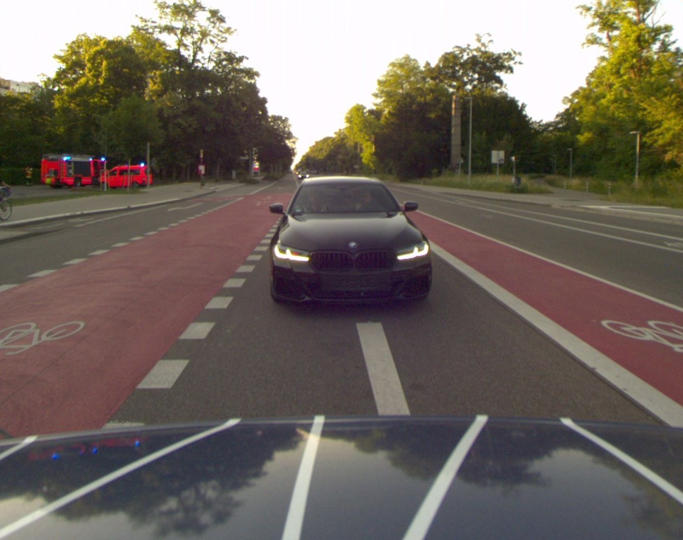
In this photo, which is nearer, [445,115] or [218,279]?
[218,279]

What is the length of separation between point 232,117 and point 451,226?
44.1m

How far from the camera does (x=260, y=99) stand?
5355cm

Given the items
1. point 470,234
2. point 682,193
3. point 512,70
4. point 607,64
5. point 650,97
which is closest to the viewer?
point 470,234

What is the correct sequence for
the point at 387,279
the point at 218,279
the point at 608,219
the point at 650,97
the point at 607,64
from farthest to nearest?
the point at 607,64 → the point at 650,97 → the point at 608,219 → the point at 218,279 → the point at 387,279

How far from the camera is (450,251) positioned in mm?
10006

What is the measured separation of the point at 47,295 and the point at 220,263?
112 inches

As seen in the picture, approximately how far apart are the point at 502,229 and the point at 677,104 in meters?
24.6

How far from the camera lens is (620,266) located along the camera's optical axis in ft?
29.8

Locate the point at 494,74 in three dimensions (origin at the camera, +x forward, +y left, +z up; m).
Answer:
(62.32, -20.74, 26.44)

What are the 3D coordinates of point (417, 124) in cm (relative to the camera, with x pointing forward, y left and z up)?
(6597, -1079, 2059)

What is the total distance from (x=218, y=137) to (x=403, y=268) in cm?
5427

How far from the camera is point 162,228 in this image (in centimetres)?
1438

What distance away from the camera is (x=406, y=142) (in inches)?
2456

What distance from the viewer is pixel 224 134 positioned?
5613 centimetres

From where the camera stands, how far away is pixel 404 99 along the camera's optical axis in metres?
70.0

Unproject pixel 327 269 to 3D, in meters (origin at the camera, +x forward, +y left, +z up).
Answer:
(4.95, 0.16, 0.03)

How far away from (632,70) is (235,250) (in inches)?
1951

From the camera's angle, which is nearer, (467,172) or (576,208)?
(576,208)

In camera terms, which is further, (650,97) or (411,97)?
(411,97)

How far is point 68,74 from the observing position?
204 feet

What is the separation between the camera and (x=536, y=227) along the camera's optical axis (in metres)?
14.8

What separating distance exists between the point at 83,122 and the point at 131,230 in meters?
51.3
